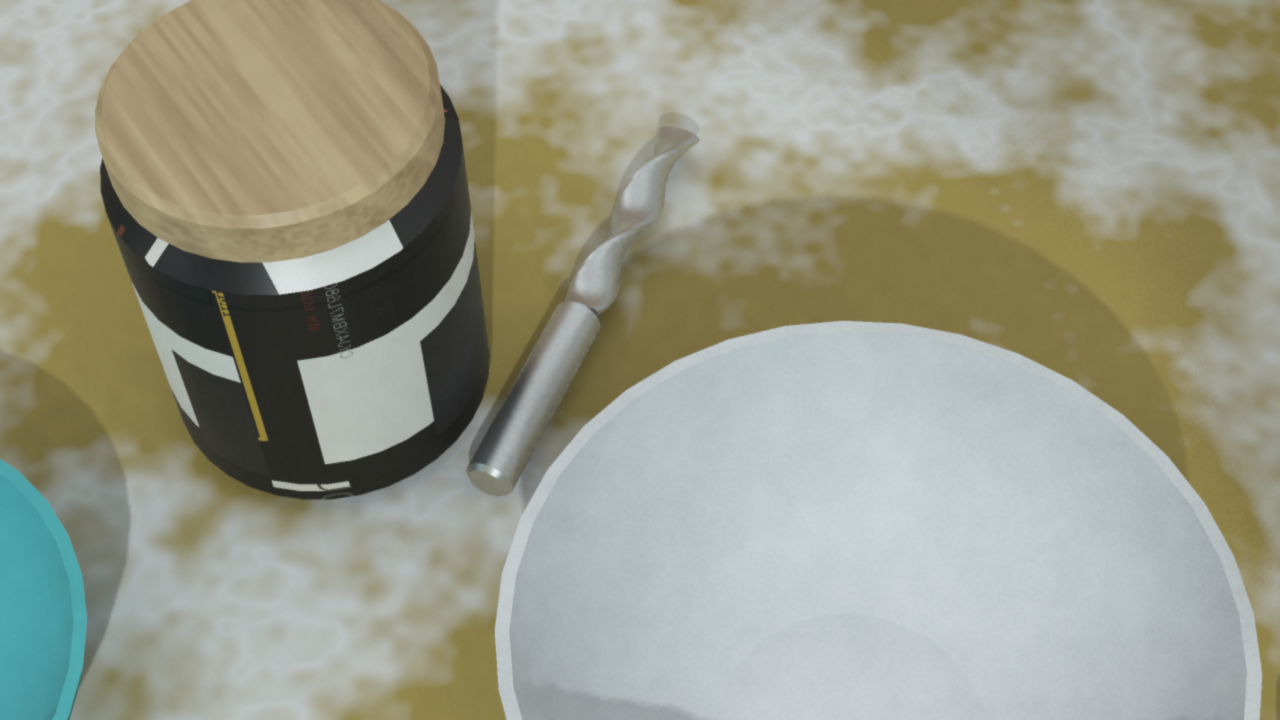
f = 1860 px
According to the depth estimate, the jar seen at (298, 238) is 390 mm from the camera.
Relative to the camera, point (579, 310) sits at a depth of 490 mm.
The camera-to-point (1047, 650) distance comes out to 431 mm.
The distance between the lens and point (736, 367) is 429 mm.
